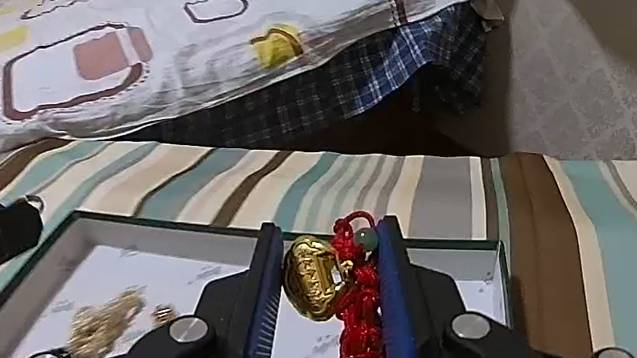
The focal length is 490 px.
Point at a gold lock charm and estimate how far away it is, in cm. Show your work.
Location: (311, 277)
Endpoints: (298, 311), (327, 240)
Apparent size = sqrt((327 - 298)^2 + (311 - 240)^2) = 77 px
Actual size: about 1.9 cm
Distance = focal length * actual size / apparent size = 490 * 1.9 / 77 = 12.1 cm
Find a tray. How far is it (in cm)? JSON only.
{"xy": [152, 229], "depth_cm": 33.9}
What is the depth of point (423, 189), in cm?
38.3
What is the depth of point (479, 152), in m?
1.14
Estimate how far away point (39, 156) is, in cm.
52.0
